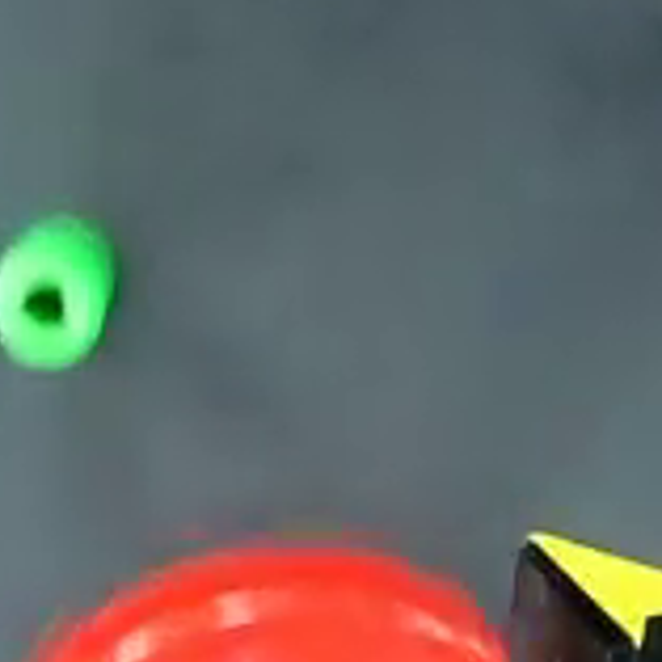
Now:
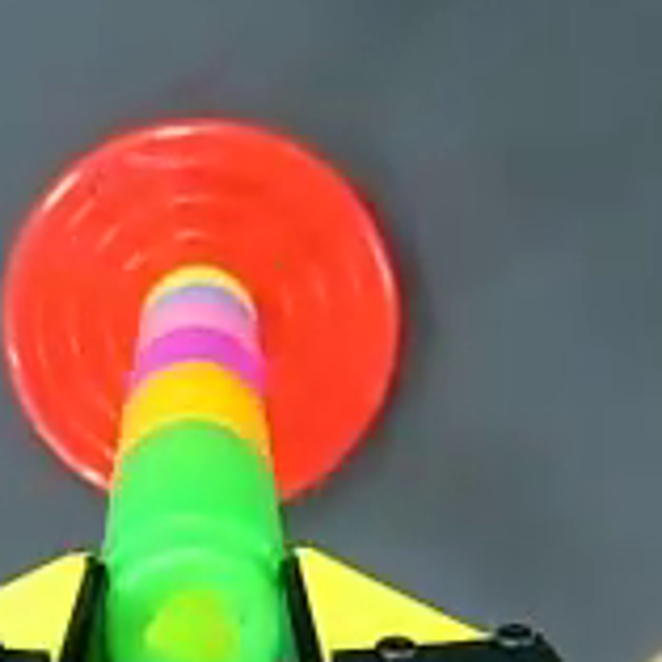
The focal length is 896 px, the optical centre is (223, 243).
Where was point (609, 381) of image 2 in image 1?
out of view
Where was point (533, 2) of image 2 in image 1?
out of view
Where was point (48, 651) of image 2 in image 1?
on the gripper
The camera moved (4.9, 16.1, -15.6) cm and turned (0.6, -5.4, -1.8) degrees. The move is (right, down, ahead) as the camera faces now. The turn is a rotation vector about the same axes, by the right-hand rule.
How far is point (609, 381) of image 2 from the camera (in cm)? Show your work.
In image 1: out of view, so can't triangulate
Estimated depth ≈ 39.4 cm
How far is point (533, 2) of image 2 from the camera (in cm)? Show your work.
In image 1: out of view, so can't triangulate
Estimated depth ≈ 38.8 cm
